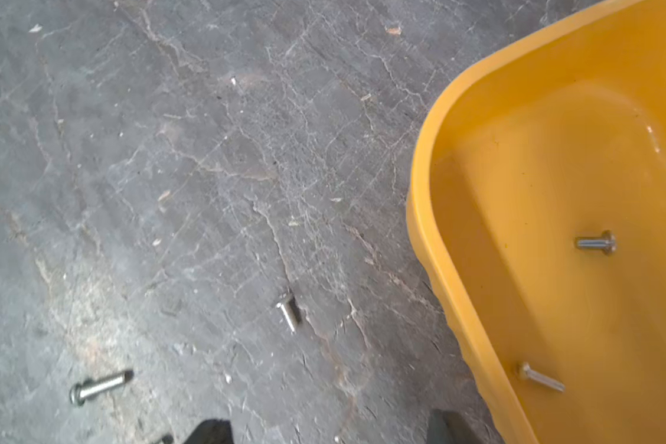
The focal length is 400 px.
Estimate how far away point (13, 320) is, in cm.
18.8
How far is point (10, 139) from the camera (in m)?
0.20
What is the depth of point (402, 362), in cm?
19.3
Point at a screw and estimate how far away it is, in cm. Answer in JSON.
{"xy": [88, 389], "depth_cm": 18.1}
